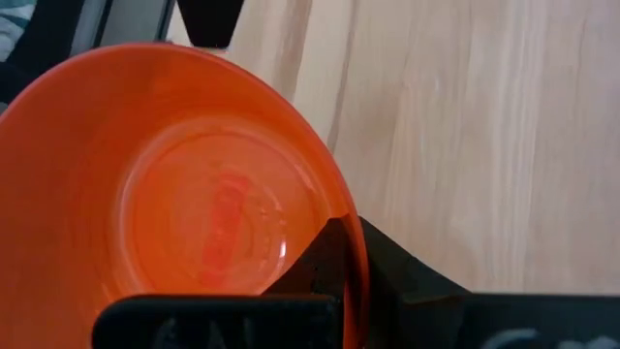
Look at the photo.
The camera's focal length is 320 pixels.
Q1. If you stretched a string from the surface at x=579, y=127 straight to the surface at x=435, y=201, how long would it be, in centimeters?
A1. 9.9 centimetres.

Q2. What's the z-distance of the surface at x=110, y=250 from the camera, in centimeters?
A2. 12.6 centimetres.

Q3. What is the depth value of the surface at x=569, y=16, in centimeters?
A3. 21.1 centimetres.

Q4. What's the depth of the surface at x=462, y=194 in this frame, in centimeters?
A4. 21.5 centimetres.

Q5. Say the depth of the surface at x=579, y=127. Use centimeters.
A5. 19.7 centimetres.

Q6. Next, the distance between the surface at x=110, y=250 and the surface at x=569, y=16. Use centimeters.
A6. 30.4 centimetres.

Q7. What depth would a depth sensor at the camera report for the surface at x=601, y=122, in centimeters?
A7. 19.4 centimetres.

